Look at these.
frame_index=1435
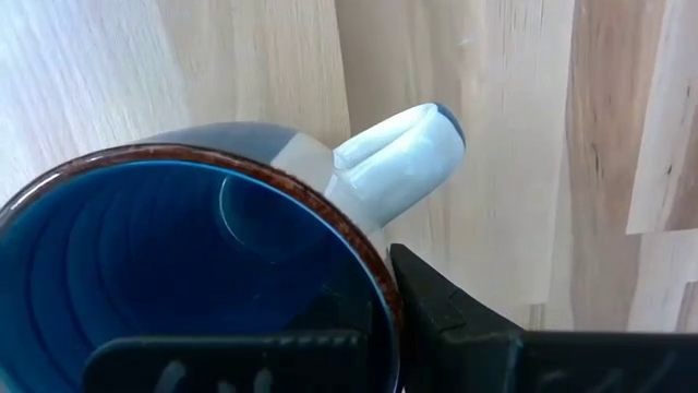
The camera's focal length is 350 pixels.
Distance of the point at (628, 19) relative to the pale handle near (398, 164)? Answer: 165 mm
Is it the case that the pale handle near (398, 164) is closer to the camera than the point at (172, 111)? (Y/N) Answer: Y
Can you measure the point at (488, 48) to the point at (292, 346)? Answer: 192 mm
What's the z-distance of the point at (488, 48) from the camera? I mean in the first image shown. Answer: 184 mm
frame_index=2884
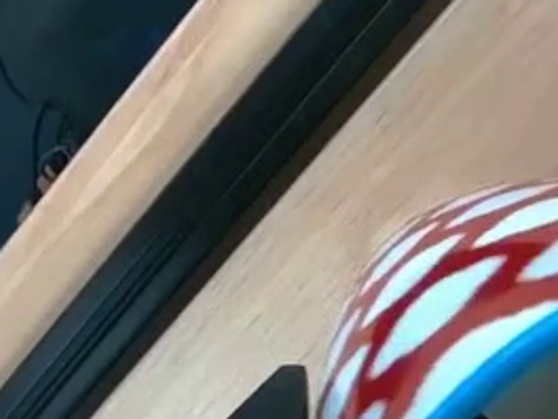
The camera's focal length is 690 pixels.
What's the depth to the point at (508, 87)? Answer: 144 mm
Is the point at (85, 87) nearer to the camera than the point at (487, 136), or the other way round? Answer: the point at (487, 136)
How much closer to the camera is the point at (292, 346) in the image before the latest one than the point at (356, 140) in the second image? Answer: 112 mm
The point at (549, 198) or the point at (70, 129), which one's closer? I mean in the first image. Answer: the point at (70, 129)
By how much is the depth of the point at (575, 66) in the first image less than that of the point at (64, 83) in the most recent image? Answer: 374 mm
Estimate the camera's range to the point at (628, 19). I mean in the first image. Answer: 176 mm
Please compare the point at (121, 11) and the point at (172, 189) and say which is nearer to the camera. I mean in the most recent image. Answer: the point at (172, 189)
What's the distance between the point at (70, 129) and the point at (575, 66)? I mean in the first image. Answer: 251 mm
